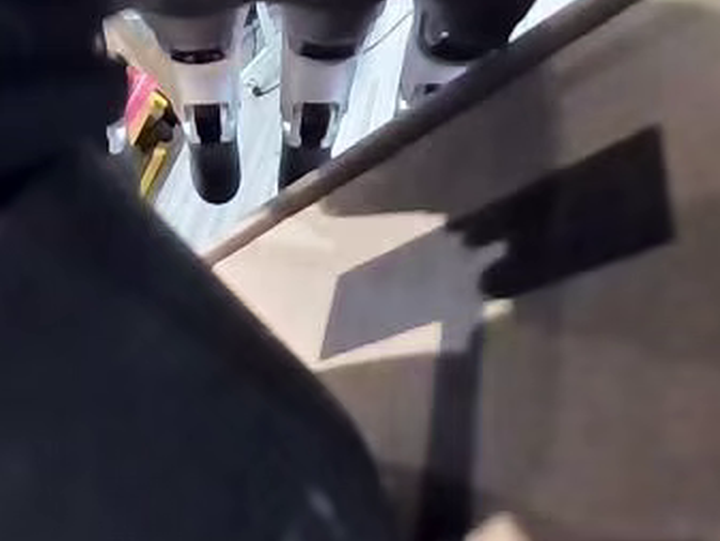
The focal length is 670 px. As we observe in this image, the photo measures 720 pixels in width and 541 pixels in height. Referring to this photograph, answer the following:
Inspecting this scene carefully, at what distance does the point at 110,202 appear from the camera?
66 millimetres

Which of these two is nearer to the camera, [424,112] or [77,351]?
[77,351]

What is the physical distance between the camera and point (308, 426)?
79 mm

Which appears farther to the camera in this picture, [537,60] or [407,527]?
[537,60]

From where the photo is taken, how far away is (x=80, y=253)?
0.06m

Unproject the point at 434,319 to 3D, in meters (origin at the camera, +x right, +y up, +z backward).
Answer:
(0.012, -0.008, -0.115)

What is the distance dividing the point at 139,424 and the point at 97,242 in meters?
0.02

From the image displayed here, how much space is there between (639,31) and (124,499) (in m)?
0.10

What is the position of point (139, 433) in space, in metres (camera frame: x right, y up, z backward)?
(-0.022, -0.016, -0.064)

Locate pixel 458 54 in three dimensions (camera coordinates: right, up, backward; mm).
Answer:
(16, 36, -122)

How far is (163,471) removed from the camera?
6.5cm

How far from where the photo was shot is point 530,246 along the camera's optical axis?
111mm

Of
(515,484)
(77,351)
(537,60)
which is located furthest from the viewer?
(537,60)

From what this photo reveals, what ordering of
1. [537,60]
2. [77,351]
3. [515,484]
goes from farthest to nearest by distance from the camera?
[537,60] → [515,484] → [77,351]

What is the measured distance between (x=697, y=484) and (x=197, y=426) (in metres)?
0.05

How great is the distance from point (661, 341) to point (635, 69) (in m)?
0.05

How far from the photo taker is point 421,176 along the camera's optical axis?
0.13 m

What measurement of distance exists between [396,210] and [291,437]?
5.7cm

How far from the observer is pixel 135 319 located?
0.07m

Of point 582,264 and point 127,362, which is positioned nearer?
point 127,362

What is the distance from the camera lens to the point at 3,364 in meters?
0.06

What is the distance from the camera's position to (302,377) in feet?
0.26

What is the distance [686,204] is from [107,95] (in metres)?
0.07
